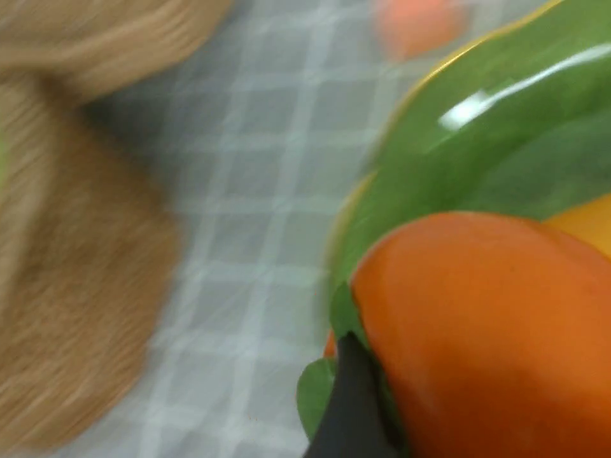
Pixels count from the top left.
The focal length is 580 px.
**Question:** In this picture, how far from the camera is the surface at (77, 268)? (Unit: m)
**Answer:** Around 0.271 m

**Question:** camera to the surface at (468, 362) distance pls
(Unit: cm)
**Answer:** Around 9.0 cm

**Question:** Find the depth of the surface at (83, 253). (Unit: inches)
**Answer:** Around 10.8 in

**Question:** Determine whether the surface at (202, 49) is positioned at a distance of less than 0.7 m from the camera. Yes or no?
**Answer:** Yes

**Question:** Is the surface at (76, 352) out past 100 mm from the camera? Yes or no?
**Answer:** Yes

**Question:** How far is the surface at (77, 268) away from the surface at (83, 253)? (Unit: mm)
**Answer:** Around 8 mm

